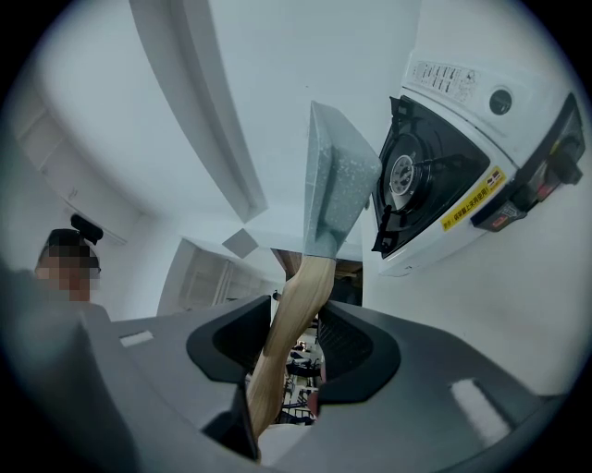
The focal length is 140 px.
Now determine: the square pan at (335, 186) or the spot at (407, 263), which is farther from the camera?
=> spot at (407, 263)
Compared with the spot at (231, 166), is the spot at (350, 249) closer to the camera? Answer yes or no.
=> No.
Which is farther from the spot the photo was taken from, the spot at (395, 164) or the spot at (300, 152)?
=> spot at (300, 152)
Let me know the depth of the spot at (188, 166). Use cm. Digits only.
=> 52.6
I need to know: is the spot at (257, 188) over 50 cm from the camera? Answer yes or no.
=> Yes.
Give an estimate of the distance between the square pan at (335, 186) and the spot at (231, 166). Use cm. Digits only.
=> 83.5
